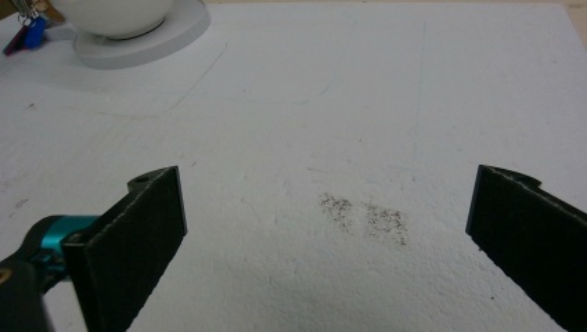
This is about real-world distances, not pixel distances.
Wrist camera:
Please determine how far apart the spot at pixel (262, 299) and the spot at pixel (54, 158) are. About 21.5cm.
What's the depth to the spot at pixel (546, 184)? About 16.9cm.
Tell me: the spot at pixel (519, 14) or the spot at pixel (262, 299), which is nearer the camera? The spot at pixel (262, 299).
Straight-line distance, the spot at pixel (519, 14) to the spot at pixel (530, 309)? About 28.8cm.
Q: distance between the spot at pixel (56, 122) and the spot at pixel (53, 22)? About 23.1cm.
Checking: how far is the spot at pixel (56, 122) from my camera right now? About 27.8cm.
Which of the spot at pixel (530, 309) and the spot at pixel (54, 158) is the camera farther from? The spot at pixel (54, 158).
